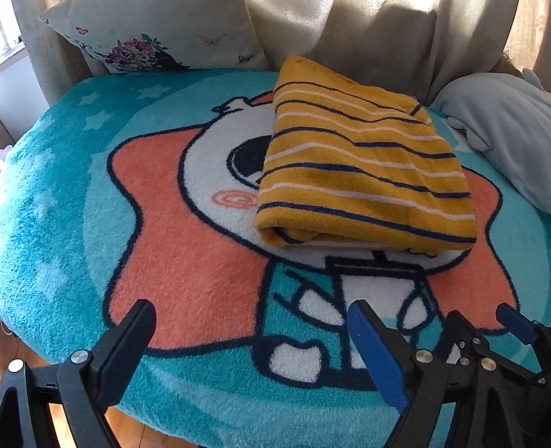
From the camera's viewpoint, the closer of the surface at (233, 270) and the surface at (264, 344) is the surface at (264, 344).
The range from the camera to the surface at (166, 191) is 9.9 inches.
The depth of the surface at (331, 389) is 6.4 inches.
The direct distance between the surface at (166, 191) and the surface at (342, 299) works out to 8.0 inches.
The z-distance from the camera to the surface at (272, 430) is 5.6 inches.
